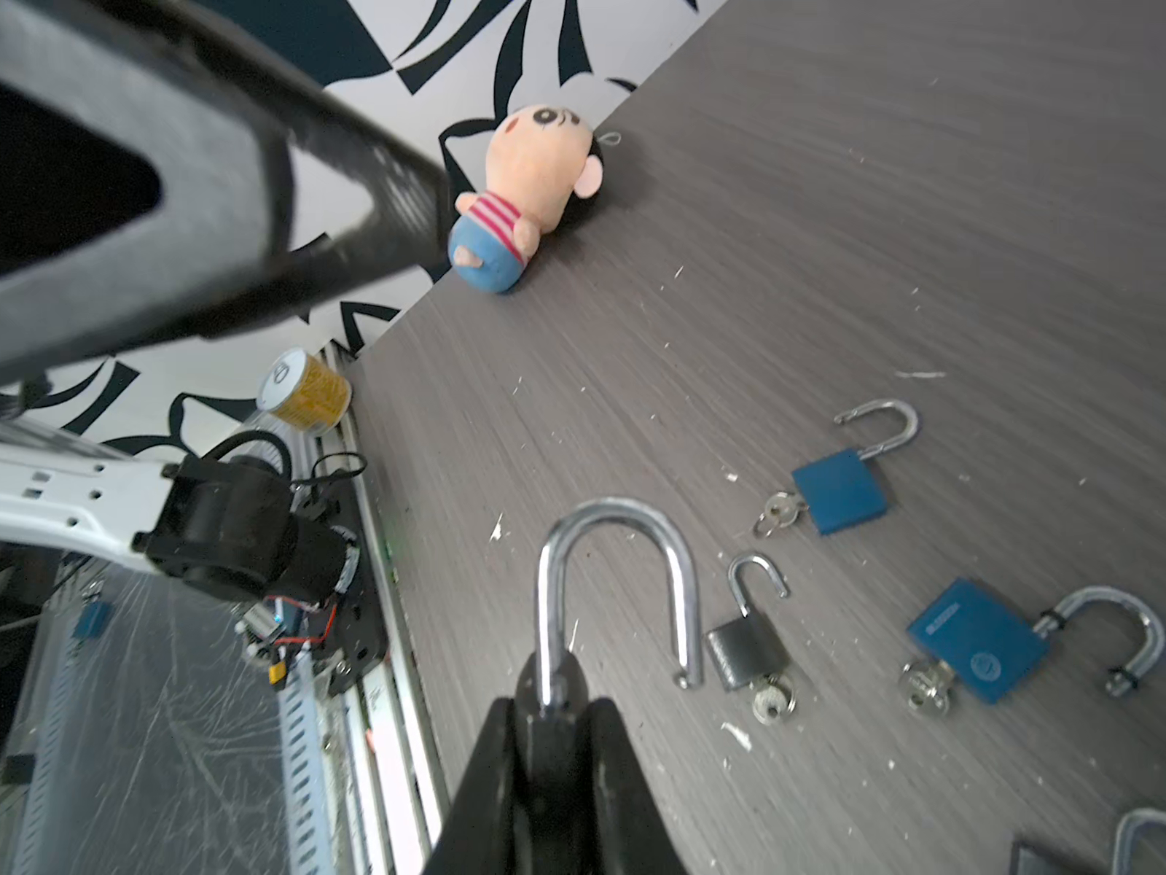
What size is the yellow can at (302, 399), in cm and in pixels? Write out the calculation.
Physical size: about 7.4 cm
Endpoints: (289, 425), (323, 361)
Size in pixels = sqrt((323 - 289)^2 + (425 - 361)^2) = 72 px
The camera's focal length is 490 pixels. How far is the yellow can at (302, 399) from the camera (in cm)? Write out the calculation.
Distance = focal length * physical size / size in pixels = 490 * 7.4 / 72 = 50.4 cm
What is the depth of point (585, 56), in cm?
56.5
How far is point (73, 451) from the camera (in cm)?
31.8
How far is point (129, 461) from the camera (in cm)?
32.6
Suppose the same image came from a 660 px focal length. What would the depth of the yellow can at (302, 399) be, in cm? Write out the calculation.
Distance = focal length * physical size / size in pixels = 660 * 7.4 / 72 = 67.8 cm
